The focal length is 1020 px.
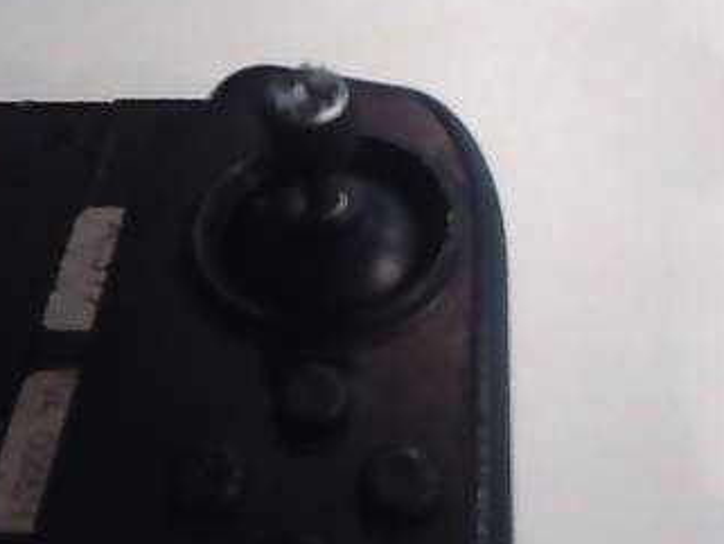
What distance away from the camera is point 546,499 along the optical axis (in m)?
0.14

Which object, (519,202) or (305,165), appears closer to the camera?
(305,165)

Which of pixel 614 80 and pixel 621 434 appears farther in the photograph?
pixel 614 80

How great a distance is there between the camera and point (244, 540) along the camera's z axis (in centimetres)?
9.2

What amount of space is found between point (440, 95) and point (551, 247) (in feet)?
0.12

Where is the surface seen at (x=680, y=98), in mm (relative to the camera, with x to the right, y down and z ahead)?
(54, -29, 174)

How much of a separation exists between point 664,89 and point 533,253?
0.04 meters

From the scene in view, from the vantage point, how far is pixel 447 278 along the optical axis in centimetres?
10.7

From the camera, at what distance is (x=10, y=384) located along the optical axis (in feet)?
0.39

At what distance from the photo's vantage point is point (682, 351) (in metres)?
0.15

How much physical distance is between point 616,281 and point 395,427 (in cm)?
6.8

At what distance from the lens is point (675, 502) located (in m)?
0.13

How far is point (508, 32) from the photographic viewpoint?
186mm

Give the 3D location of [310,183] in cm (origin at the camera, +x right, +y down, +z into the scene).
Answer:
(-0.5, -0.9, 10.7)

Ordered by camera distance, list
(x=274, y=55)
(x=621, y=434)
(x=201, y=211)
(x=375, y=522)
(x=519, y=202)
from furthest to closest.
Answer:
(x=274, y=55), (x=519, y=202), (x=621, y=434), (x=201, y=211), (x=375, y=522)

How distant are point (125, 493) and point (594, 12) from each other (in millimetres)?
130

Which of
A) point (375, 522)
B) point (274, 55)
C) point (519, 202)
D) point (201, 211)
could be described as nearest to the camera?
point (375, 522)

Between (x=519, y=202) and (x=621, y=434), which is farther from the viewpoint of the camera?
(x=519, y=202)

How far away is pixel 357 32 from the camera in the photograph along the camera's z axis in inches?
7.44

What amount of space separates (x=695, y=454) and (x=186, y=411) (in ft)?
0.24

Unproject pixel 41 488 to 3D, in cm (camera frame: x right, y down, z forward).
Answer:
(-3.4, 2.3, 10.8)

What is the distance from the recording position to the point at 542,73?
0.18 metres
